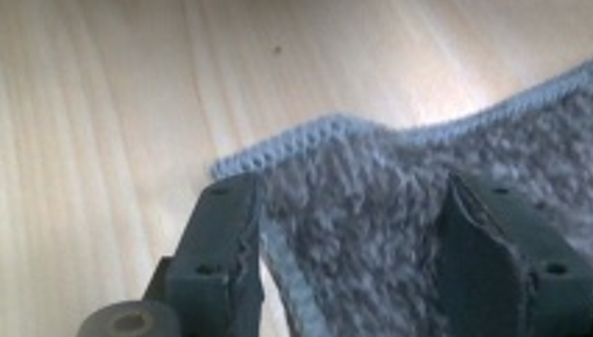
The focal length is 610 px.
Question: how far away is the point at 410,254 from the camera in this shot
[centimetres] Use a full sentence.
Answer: Measured from the camera, the point at 410,254 is 9.6cm away.

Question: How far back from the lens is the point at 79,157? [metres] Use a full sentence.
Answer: From the lens, the point at 79,157 is about 0.131m away.

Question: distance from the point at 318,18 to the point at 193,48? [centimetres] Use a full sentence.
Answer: The straight-line distance between the point at 318,18 and the point at 193,48 is 3.1cm.

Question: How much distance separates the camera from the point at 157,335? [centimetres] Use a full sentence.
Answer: Measured from the camera, the point at 157,335 is 6.5cm away.

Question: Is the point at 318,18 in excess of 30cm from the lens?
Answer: Nope

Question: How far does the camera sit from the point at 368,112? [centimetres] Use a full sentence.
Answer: Relative to the camera, the point at 368,112 sits at a depth of 13.4cm.

